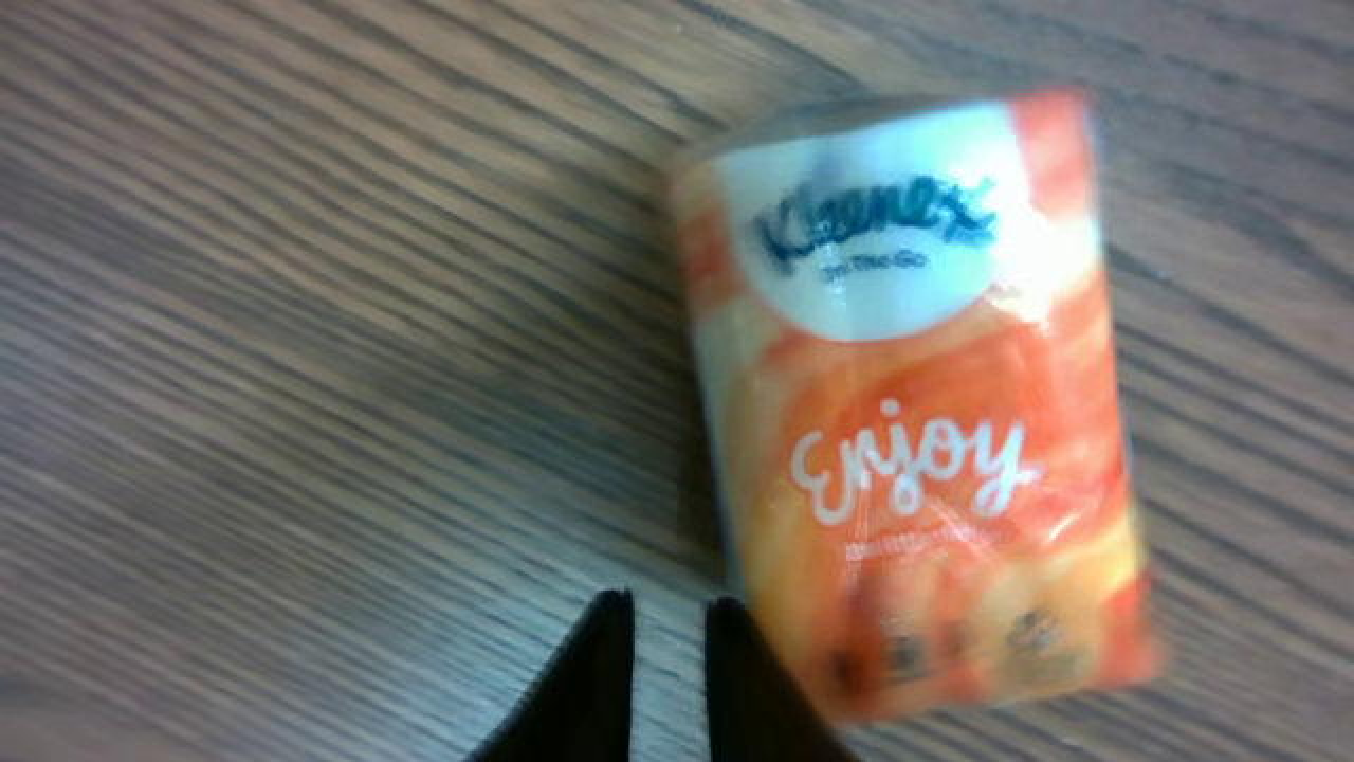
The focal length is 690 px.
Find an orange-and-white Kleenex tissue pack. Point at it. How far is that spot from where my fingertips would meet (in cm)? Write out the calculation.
Where the fingertips would meet: at (669, 630), depth: about 9.5 cm
Orange-and-white Kleenex tissue pack: at (891, 225), depth: about 7.7 cm
Forward = object depth - fingertip depth = 7.7 - 9.5 = -1.8 cm
Right of the fingertips: about 2.5 cm
Down from the fingertips: about -5.2 cm
Straight-line distance = sqrt(forward^2 + right^2 + down^2) = sqrt((-1.8)^2 + 2.5^2 + (-5.2)^2) = 6.0 cm
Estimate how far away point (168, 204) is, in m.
0.116
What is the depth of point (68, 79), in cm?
11.5
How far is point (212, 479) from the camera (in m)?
0.121
